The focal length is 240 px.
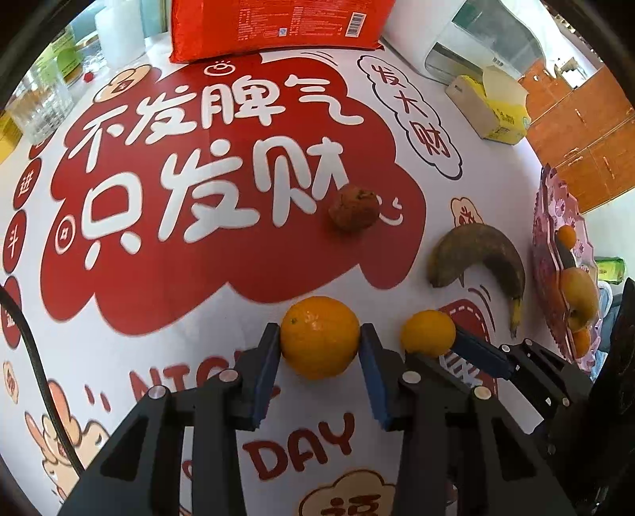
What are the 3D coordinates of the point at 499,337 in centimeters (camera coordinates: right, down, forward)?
(17.4, 6.5, 17.6)

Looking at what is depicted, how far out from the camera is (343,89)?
7.93 inches

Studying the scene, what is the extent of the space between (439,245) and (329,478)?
17.9cm

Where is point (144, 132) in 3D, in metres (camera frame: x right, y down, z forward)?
(-0.142, -0.113, 0.141)

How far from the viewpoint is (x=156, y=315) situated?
11.9cm

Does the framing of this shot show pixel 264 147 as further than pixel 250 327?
Yes

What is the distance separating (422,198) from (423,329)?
0.113 m

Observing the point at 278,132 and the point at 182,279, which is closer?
the point at 182,279

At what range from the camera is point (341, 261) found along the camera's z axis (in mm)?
154

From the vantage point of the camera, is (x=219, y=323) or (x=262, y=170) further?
(x=262, y=170)

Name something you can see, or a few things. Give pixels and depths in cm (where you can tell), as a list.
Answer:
- large orange (320, 336): 10.2 cm
- tablecloth (191, 310): 12.5 cm
- pink plate (546, 238)

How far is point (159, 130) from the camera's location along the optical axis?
0.145m

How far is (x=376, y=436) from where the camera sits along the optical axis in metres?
0.132

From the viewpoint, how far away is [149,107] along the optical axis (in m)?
0.147

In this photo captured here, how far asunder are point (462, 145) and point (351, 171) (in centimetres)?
17.8

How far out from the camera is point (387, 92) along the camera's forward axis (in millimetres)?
220

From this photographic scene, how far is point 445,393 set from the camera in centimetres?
6.9

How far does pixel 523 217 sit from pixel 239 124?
1.153 feet
